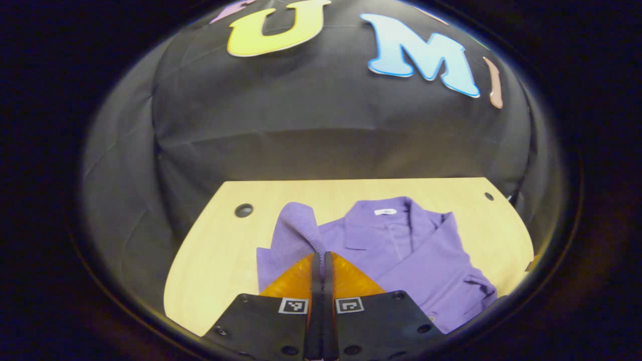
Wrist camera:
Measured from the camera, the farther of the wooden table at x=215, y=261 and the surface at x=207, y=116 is the surface at x=207, y=116.
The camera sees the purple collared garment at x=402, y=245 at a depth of 282 millimetres.
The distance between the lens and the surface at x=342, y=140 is 444 millimetres.
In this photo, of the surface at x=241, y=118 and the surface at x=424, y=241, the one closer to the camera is the surface at x=424, y=241.
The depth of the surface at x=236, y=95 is 348 millimetres.
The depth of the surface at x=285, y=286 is 81 millimetres.
